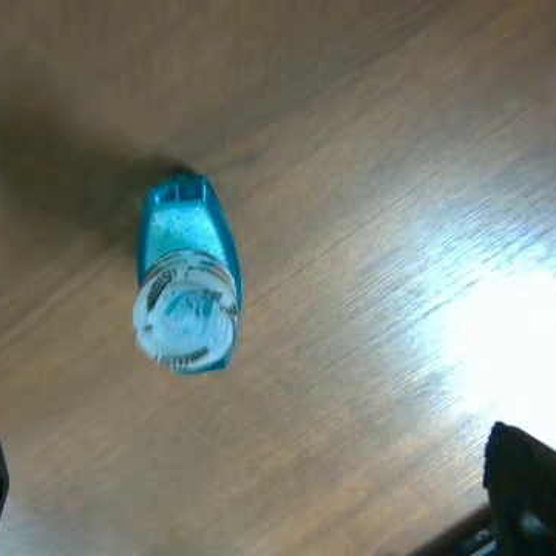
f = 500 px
How far ahead along the tool axis is the bottle @ x=189, y=300 from the TCP? I need it in m. Format: JSON
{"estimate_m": 0.057}
Estimate the vertical offset, in the gripper's frame, from the end-effector axis to the bottle @ x=189, y=300. I need it in m. Format: JSON Positive means down.
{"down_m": -0.005}
How far do I shift left or right to line up with the bottle @ x=189, y=300? I need it in m. Format: JSON Use signs: + is right.
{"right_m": -0.011}
